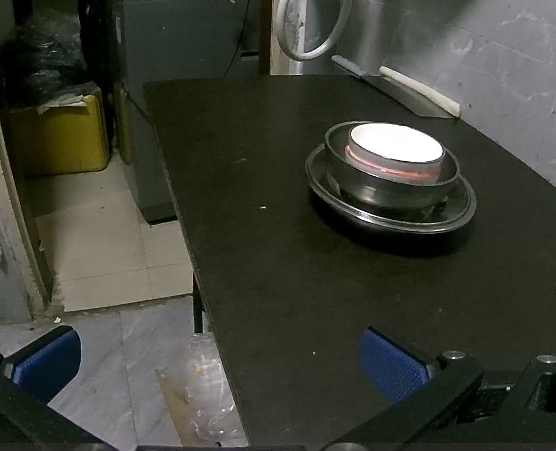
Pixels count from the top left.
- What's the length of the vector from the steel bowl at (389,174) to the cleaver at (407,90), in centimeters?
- About 46.4 cm
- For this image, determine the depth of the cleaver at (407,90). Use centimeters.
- About 73.5 cm
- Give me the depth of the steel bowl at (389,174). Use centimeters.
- About 34.3 cm
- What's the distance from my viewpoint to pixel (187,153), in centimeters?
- About 47.2 cm
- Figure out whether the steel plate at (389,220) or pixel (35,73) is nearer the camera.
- The steel plate at (389,220)
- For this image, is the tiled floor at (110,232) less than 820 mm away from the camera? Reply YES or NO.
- NO
